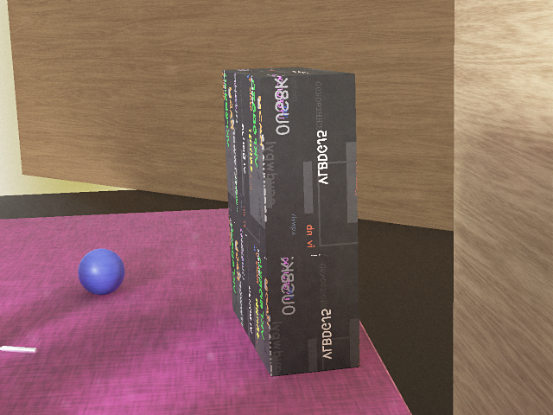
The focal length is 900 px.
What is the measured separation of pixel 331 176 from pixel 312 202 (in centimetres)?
2.0

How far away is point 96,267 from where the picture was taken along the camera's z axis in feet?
2.486

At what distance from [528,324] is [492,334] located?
4.87 inches

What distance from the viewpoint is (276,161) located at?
0.553 metres

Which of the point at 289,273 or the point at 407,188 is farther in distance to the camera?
the point at 407,188

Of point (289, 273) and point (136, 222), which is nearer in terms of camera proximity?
point (289, 273)

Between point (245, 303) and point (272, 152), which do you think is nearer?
point (272, 152)

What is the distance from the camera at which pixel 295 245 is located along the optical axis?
565mm

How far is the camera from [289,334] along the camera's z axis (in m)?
0.575

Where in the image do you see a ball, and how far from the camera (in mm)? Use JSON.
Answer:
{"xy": [101, 271], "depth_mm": 758}

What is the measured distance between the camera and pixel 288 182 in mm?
557

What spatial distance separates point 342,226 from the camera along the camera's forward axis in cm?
56.9

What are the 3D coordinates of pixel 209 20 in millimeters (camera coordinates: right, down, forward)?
(-332, -926, 4470)

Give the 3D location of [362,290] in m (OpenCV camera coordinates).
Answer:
(0.278, 0.270, 2.921)

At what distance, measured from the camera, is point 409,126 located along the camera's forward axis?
3.803 m

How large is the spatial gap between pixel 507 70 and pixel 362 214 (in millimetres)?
3098

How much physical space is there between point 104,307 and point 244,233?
0.562ft

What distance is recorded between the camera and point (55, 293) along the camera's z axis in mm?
788
